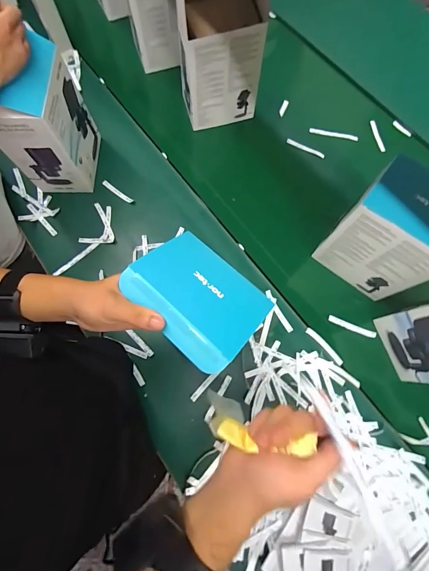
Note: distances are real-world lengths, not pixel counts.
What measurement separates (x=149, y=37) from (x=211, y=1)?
0.742 ft

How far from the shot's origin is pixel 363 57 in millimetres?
1205

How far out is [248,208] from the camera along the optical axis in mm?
795

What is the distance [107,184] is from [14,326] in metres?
0.42

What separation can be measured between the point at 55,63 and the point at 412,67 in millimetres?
1277

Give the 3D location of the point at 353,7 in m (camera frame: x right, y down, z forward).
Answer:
(0.473, -0.950, 1.036)

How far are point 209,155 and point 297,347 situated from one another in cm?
50.2

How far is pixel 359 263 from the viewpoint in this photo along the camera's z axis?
0.59 metres

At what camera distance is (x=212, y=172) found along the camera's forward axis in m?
0.80

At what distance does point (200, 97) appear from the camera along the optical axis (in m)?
0.65

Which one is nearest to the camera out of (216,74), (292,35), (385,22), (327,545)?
(327,545)

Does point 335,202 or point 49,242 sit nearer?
point 49,242

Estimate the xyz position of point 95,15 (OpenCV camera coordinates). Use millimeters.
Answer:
(-384, -872, 952)

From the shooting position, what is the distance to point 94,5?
0.91m

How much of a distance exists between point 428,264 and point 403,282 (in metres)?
0.08

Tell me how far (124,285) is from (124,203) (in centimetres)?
40.7

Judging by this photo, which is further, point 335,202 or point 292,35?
point 292,35

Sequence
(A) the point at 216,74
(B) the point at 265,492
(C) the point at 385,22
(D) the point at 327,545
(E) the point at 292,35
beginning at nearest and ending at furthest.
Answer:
1. (B) the point at 265,492
2. (D) the point at 327,545
3. (A) the point at 216,74
4. (E) the point at 292,35
5. (C) the point at 385,22

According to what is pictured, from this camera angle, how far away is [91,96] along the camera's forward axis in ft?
2.47

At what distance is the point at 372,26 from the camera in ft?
3.54

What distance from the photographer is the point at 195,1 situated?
54.8 cm

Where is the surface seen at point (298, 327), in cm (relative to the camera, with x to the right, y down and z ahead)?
(15.9, 7.5, 63.8)
